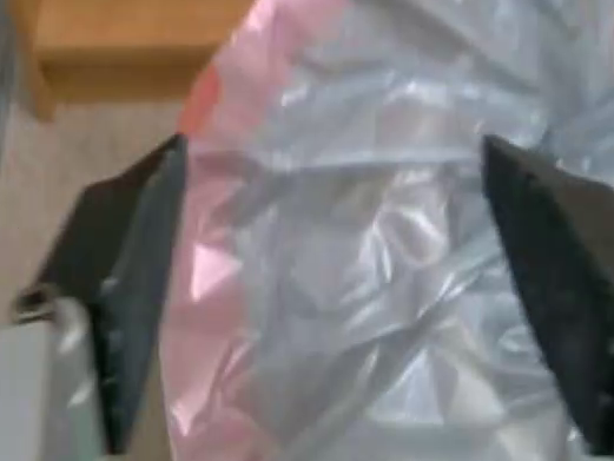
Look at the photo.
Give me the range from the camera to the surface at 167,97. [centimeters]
~52.8 centimeters.
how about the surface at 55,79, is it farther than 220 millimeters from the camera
Yes.
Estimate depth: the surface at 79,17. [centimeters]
~47.9 centimeters.
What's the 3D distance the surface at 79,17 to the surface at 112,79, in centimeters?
~4.9 centimeters.
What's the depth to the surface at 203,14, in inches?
~19.6 inches.
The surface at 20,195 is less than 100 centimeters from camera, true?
Yes.
